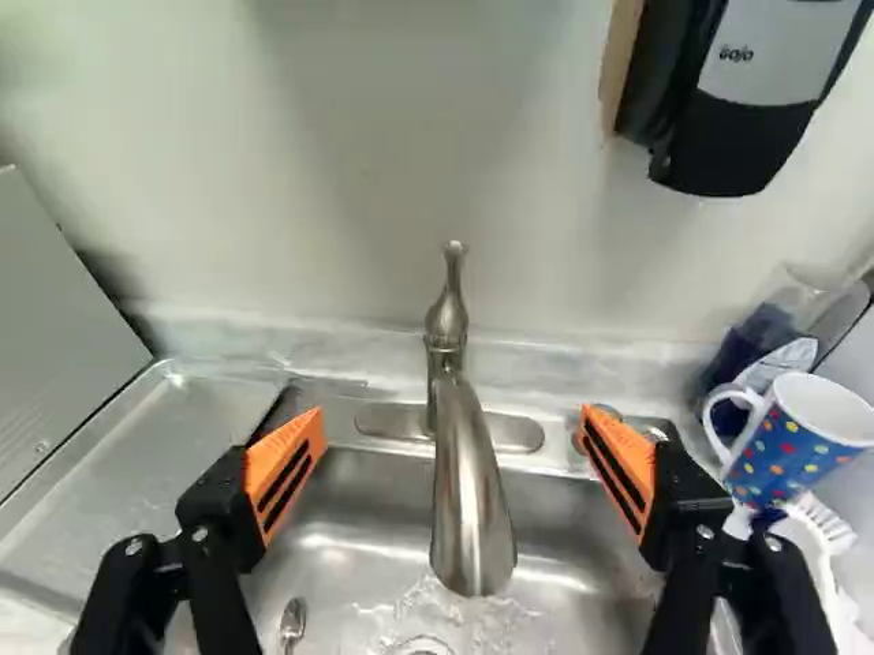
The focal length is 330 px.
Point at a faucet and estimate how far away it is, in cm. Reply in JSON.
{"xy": [470, 512], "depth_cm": 18.2}
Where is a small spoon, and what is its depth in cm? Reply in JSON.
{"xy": [294, 621], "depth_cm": 44.8}
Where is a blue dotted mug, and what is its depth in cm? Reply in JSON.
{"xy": [799, 437], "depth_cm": 28.8}
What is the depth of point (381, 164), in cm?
34.7
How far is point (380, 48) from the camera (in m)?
0.28
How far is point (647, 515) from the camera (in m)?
0.12
